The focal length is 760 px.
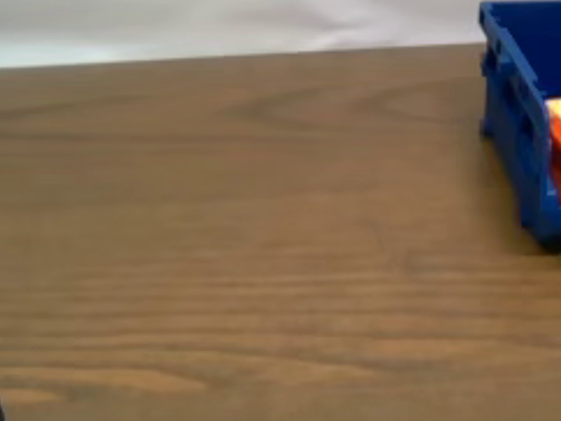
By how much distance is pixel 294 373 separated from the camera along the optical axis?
1.090 ft

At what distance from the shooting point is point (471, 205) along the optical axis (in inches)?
16.67

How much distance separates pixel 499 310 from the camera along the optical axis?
35.1 cm

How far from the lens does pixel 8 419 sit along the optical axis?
32.8 centimetres

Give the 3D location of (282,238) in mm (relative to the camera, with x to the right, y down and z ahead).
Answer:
(2, 15, 414)

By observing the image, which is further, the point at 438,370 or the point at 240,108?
the point at 240,108

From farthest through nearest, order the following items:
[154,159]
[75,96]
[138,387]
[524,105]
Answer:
[75,96]
[154,159]
[524,105]
[138,387]

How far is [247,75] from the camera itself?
1.930 feet

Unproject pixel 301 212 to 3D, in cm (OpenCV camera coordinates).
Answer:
(1.3, 0.1, 43.1)

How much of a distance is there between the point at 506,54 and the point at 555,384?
0.181m

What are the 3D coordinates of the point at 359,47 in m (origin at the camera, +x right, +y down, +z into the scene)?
(0.066, -0.135, 0.616)

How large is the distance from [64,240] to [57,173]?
0.076 metres

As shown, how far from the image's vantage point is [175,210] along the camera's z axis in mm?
444

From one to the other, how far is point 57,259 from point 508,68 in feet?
0.859

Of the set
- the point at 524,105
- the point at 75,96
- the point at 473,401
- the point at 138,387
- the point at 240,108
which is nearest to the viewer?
the point at 473,401

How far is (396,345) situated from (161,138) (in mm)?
244

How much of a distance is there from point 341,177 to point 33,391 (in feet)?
0.687

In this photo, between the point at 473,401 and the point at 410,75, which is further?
the point at 410,75

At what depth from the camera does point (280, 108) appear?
0.539m

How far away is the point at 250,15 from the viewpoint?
0.602 meters

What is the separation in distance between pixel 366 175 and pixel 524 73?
122 mm

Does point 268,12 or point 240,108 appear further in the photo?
point 268,12

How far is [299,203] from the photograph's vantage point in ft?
1.445
